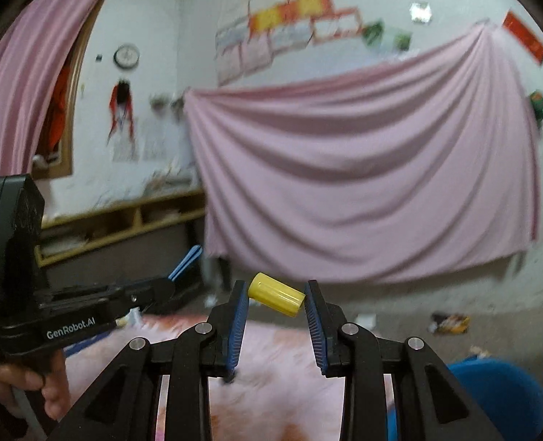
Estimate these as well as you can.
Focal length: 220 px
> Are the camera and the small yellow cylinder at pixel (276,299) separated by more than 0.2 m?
No
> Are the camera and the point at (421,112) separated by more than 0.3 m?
Yes
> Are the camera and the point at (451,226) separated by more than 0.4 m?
Yes
